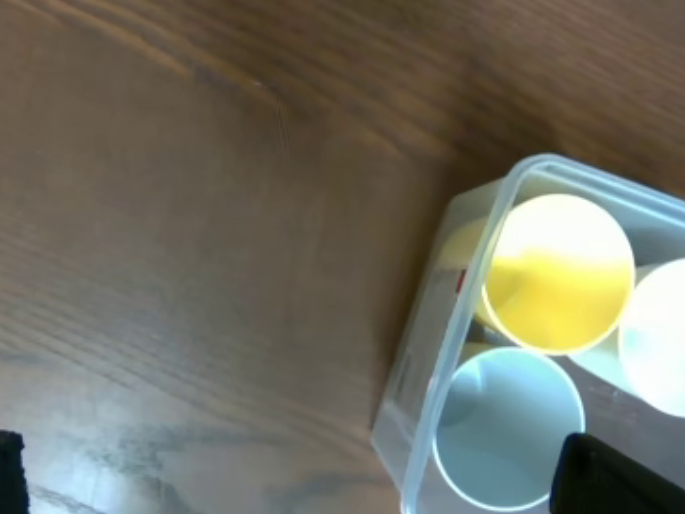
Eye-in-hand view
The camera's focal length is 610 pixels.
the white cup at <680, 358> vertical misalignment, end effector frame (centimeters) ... down: 10.1
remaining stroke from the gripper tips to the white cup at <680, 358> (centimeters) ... 16.8
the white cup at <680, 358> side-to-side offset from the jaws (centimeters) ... right: 19.1
